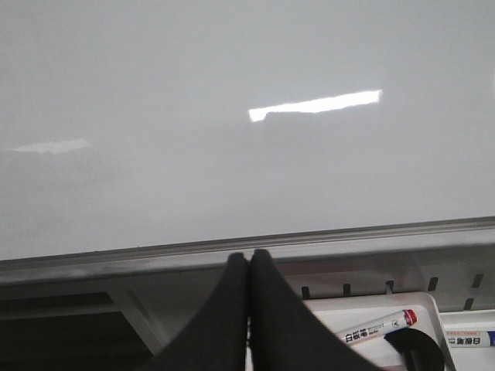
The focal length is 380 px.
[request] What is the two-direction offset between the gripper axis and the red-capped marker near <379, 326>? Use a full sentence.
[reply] For a straight-on approach to the red-capped marker near <379, 326>, shift the end effector 13.0 cm right and 20.1 cm down.
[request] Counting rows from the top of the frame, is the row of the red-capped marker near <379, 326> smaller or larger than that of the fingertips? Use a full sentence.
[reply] The row number is larger for the red-capped marker near <379, 326>.
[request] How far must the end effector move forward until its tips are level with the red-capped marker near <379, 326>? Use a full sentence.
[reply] Ignoring sideways offset, the red-capped marker near <379, 326> is ahead of the fingertips along the approach axis by 20.2 cm.
